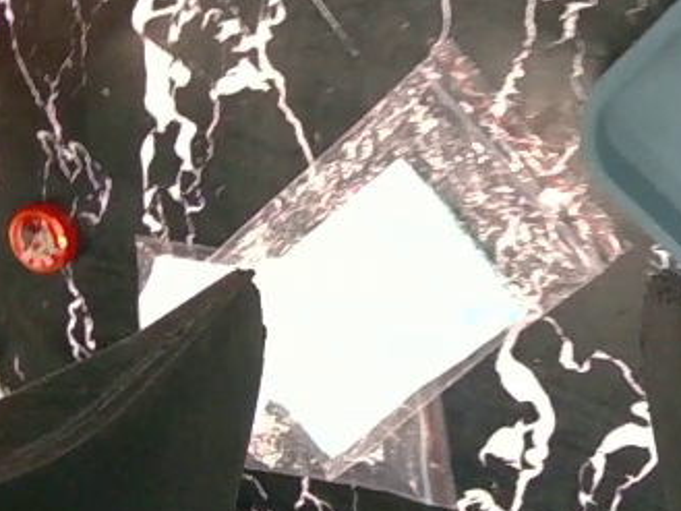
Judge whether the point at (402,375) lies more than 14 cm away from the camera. Yes.
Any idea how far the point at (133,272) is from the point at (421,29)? Approximately 15.0 cm.
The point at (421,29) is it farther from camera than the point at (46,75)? No.
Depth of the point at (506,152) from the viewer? Approximately 28.8 cm.
